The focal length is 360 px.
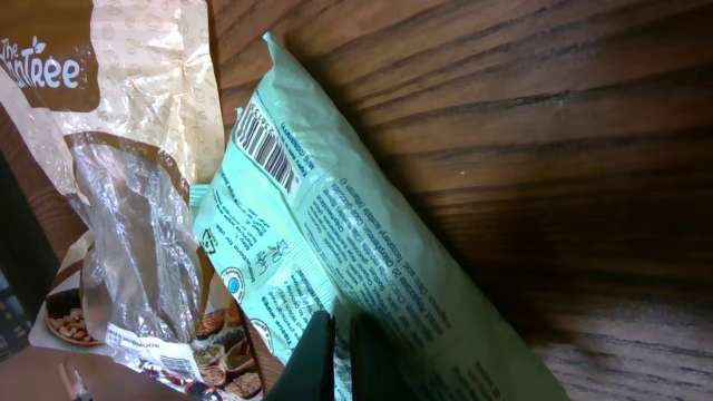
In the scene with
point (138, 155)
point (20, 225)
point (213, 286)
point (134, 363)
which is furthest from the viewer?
point (20, 225)

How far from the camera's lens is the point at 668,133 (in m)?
0.063

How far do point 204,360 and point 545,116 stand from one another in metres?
0.177

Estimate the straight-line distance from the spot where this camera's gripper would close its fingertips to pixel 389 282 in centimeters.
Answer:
2.3

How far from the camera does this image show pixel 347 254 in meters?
0.084

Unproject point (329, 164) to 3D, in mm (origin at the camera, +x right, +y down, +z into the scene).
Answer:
(-6, -8, 85)

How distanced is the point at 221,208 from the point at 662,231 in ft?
0.362

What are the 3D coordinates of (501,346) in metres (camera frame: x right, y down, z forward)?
(0.034, 0.034, 0.083)

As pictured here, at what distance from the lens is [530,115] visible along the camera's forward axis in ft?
0.245

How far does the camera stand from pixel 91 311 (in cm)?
20.6

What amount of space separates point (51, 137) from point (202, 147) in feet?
0.216

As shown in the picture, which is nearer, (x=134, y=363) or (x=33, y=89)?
(x=33, y=89)

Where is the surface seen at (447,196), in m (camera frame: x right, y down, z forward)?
(0.024, -0.001, 0.092)

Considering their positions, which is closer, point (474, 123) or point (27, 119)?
point (474, 123)

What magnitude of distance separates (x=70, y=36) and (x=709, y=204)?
18.8 centimetres

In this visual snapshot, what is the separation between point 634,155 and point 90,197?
0.627 ft

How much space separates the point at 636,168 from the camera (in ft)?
0.221

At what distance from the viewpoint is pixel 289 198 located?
94mm

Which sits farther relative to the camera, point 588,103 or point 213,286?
point 213,286

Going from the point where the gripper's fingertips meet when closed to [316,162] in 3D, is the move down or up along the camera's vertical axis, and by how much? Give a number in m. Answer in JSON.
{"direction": "up", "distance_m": 0.044}

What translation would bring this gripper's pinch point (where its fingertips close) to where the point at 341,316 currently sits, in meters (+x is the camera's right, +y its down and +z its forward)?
(-0.003, -0.005, -0.005)

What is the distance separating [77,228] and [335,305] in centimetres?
30.6

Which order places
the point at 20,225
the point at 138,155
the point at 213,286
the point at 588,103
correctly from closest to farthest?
the point at 588,103, the point at 138,155, the point at 213,286, the point at 20,225

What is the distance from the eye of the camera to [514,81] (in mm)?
74

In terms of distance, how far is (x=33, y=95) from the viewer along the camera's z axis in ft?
0.463

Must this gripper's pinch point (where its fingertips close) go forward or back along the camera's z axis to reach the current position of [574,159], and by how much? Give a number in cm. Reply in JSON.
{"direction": "back", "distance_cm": 2.2}

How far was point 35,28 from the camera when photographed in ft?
0.447
